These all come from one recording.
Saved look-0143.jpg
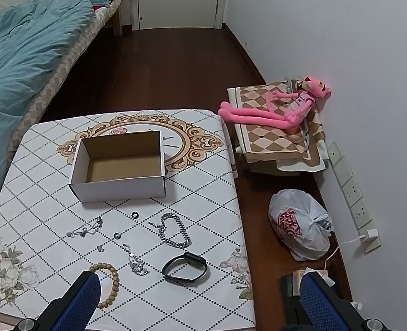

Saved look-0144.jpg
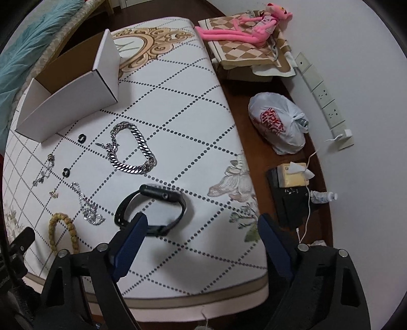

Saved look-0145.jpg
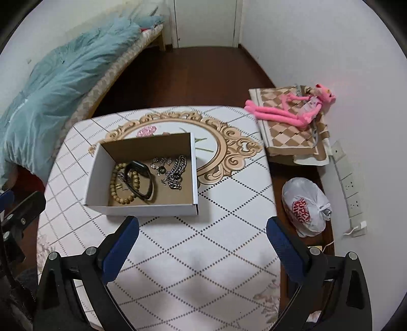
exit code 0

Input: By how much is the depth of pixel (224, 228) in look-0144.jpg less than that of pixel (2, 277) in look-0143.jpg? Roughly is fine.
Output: 158 millimetres
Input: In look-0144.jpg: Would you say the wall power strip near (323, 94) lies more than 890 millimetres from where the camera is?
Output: No
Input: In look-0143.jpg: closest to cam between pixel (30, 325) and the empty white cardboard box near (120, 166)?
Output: Pixel (30, 325)
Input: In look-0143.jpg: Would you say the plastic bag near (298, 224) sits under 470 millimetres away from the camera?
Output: No
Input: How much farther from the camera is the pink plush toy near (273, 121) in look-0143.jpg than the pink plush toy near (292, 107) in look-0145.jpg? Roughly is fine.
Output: 268 millimetres
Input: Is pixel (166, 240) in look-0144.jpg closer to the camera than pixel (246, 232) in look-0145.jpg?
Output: Yes
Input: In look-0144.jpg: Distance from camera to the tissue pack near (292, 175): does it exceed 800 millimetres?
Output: No
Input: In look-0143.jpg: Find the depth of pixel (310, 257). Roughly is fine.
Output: Approx. 805 millimetres
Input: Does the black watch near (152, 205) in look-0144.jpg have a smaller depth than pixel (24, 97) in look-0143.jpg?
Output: Yes
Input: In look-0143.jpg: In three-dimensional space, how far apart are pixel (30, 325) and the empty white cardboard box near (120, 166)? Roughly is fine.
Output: Approx. 468 millimetres
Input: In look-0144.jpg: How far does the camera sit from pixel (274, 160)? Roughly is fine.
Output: Approx. 635 millimetres
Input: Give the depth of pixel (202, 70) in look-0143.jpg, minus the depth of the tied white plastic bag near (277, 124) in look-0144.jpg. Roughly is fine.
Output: 1195 millimetres
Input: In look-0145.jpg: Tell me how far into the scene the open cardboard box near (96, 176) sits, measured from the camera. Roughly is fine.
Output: Approx. 229 millimetres
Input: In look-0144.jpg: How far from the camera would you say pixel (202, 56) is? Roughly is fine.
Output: Approx. 200 millimetres
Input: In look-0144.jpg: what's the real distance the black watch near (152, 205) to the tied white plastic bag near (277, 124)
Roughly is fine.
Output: Approx. 495 millimetres
